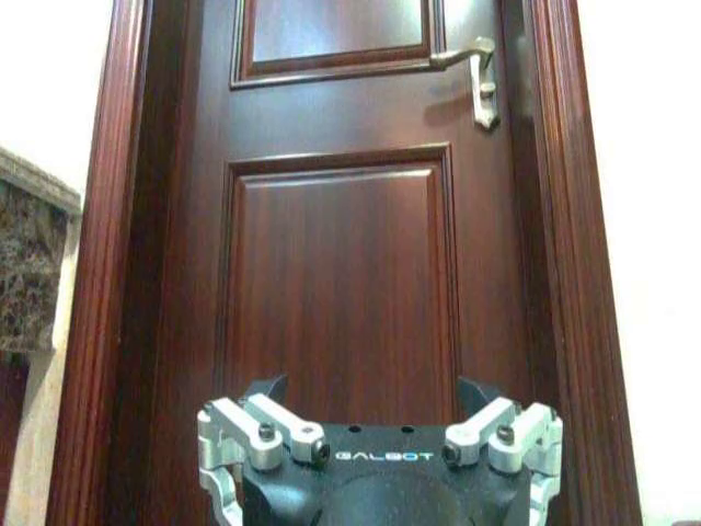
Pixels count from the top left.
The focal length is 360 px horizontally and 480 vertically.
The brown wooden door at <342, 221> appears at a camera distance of 0.67 m.
